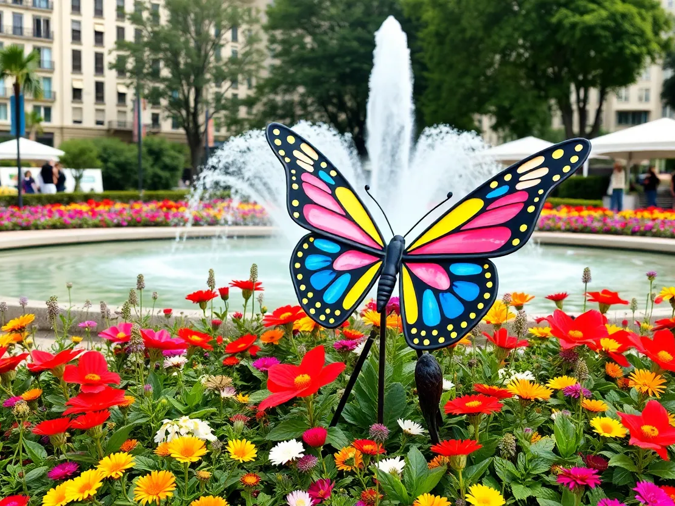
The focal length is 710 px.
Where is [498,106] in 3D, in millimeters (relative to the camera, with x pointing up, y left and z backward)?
(6661, -7278, -32283)

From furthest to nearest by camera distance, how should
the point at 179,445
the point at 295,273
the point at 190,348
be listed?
the point at 190,348, the point at 295,273, the point at 179,445

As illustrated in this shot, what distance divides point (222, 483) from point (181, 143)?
6574 cm

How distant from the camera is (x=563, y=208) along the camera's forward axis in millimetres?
16449

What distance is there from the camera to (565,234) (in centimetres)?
1433

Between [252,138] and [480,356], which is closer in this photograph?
[480,356]

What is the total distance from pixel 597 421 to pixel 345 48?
3682cm

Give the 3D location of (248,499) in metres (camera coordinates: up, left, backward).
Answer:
(-0.64, 0.23, -1.84)

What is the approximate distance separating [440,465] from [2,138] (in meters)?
59.4

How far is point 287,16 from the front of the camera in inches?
1544

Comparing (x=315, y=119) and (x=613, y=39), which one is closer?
(x=613, y=39)

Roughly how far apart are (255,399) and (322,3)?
129 feet

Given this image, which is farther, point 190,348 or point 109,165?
point 109,165

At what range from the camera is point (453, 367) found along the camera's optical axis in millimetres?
2840

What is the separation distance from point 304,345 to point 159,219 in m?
13.1

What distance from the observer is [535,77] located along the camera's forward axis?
3200 cm

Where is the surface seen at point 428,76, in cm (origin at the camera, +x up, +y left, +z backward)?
(882, -452, -3549)

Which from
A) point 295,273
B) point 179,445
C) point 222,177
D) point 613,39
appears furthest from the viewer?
point 613,39

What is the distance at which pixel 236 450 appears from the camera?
6.10 ft

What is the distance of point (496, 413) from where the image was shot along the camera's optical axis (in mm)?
2420

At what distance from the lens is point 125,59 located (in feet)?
142

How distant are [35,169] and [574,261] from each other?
31.2 metres

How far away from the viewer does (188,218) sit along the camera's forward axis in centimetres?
1575
